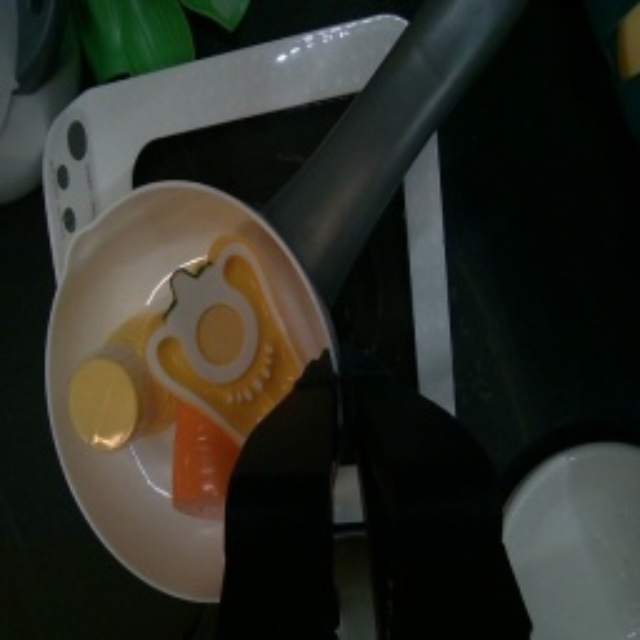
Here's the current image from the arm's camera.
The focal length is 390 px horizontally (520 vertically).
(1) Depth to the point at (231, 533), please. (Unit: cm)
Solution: 7.0 centimetres
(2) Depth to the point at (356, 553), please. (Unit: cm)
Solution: 16.3 centimetres
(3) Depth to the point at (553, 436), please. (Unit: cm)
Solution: 17.5 centimetres
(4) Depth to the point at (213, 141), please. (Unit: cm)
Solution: 16.8 centimetres
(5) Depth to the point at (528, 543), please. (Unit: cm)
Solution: 17.7 centimetres
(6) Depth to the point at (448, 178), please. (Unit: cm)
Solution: 17.5 centimetres
